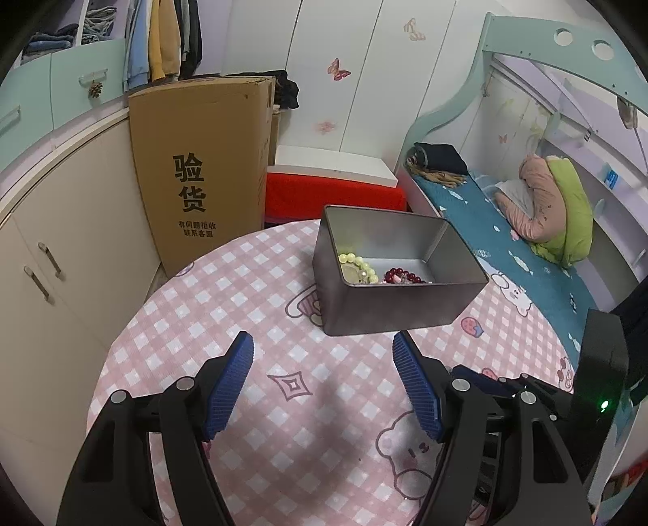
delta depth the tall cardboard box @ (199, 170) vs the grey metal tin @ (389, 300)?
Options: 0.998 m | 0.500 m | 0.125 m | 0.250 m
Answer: 0.500 m
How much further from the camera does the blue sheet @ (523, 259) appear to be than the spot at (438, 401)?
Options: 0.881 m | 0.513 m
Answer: 0.881 m
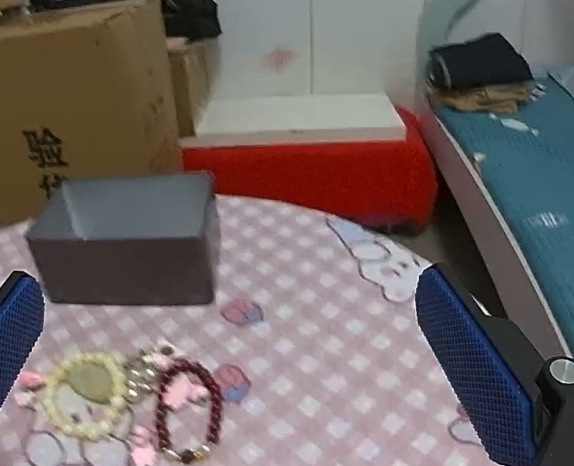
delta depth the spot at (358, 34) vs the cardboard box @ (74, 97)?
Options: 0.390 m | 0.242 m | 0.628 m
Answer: 0.628 m
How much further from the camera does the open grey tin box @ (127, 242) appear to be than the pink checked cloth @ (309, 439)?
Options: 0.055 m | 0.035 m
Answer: 0.055 m
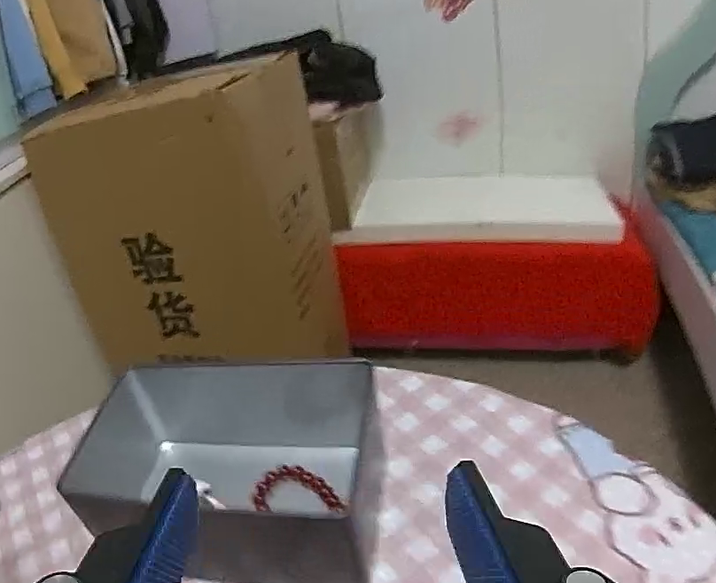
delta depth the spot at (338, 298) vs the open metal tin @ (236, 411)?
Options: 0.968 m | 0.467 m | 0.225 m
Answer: 0.968 m
